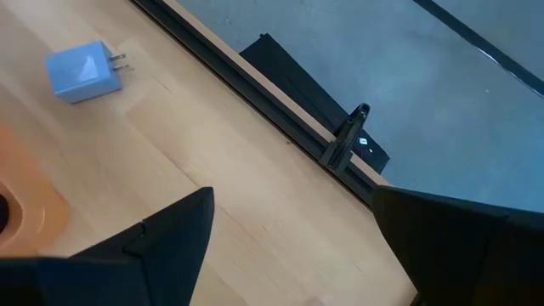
Query: At what distance from the camera does the spot at pixel x=37, y=63 appear?
Result: 29.5 cm.
Query: Is distance camera to the spot at pixel x=295, y=127 smaller than 10 cm? Return a boolean.
Result: False
Query: What's the range from the camera to the spot at pixel x=282, y=185?
Result: 28.5 cm.
Query: What's the straight distance from the spot at pixel x=291, y=132 over to the spot at pixel x=130, y=36?
Result: 21.2 cm.
Query: Which object, the spot at pixel x=291, y=132 or the spot at pixel x=498, y=146, has more distance to the camera?
Result: The spot at pixel x=498, y=146.
Query: Need to know the nearer one: the spot at pixel x=130, y=36 or the spot at pixel x=539, y=66.
Result: The spot at pixel x=130, y=36.
Query: Based on this photo, what's the distance between the spot at pixel x=282, y=185 and the spot at pixel x=37, y=63?
Result: 29.4 cm.
Query: Between the spot at pixel x=498, y=146 and the spot at pixel x=295, y=127, what's the distance?
Result: 138.3 cm.
